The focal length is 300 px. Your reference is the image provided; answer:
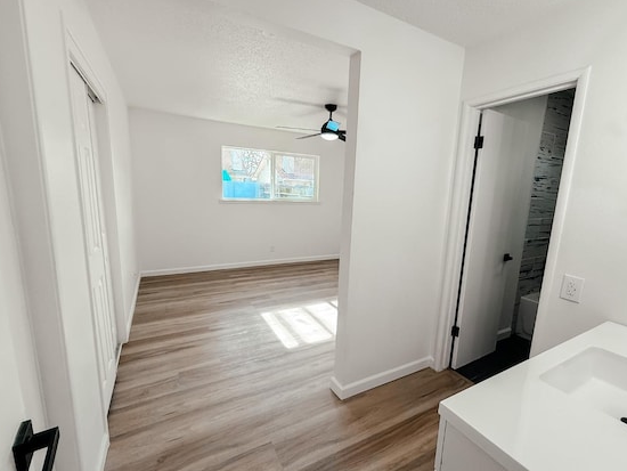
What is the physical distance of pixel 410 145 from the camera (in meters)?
1.99

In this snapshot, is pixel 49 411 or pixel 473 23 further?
pixel 473 23

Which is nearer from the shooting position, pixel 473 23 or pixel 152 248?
pixel 473 23

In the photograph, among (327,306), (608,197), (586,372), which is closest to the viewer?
(586,372)

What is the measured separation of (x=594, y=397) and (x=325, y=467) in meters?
1.29

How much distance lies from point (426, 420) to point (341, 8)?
8.29 ft

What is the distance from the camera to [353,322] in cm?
200

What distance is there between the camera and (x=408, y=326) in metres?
2.26

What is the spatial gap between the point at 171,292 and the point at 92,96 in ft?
8.53

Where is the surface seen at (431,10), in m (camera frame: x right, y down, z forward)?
(0.67, -1.27, 1.67)

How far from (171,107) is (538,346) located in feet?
15.7

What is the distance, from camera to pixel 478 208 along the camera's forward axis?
2187 millimetres

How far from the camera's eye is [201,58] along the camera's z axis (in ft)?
8.15

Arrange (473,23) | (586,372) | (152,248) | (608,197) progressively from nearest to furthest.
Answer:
(586,372), (608,197), (473,23), (152,248)

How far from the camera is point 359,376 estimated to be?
2.12 metres

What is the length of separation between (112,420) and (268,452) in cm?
103

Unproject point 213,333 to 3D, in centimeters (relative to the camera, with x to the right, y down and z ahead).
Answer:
(-99, 99, 301)

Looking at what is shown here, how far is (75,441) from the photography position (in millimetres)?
1195

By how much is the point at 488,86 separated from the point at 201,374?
116 inches

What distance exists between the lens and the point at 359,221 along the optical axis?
74.7 inches

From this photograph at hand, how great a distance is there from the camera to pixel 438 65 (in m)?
1.99

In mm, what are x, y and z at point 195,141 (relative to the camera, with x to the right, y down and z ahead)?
(-1817, -1447, 4780)

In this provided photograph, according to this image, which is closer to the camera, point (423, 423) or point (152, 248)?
point (423, 423)
